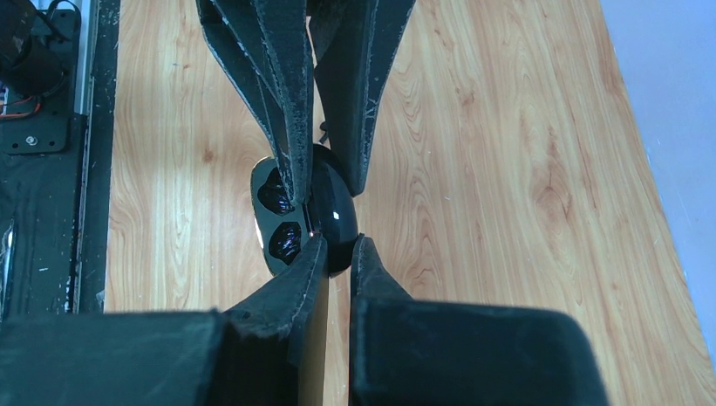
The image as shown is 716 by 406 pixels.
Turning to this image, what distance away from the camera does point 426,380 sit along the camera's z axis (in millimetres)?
30

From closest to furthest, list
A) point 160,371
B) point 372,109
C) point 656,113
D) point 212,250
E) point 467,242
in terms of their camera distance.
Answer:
1. point 160,371
2. point 372,109
3. point 212,250
4. point 467,242
5. point 656,113

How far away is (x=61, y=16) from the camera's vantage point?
0.479 m

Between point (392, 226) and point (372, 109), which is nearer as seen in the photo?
point (372, 109)

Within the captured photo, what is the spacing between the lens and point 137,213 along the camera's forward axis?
1.430ft

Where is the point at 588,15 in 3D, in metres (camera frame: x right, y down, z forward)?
(0.353, -0.287, 0.573)

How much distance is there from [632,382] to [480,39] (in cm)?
48.3

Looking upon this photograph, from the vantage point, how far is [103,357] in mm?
31

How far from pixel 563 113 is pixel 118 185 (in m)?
0.593

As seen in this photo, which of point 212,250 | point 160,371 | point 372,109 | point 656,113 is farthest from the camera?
point 656,113

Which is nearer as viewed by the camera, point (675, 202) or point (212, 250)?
point (212, 250)

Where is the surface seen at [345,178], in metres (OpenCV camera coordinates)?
(-0.005, -0.009, 0.141)

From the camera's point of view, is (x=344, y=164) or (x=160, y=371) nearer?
(x=160, y=371)

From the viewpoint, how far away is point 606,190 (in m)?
0.503

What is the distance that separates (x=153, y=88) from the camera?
47.6 centimetres

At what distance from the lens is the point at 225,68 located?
0.467 ft

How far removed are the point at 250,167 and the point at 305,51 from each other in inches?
14.81

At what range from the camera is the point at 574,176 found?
50.4 cm

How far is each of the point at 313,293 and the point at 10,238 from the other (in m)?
0.500

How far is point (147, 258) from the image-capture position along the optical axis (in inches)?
16.72

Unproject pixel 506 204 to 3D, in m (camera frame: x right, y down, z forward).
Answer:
(0.191, 0.002, 0.485)

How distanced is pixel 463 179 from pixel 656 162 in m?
0.269

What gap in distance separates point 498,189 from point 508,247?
76mm
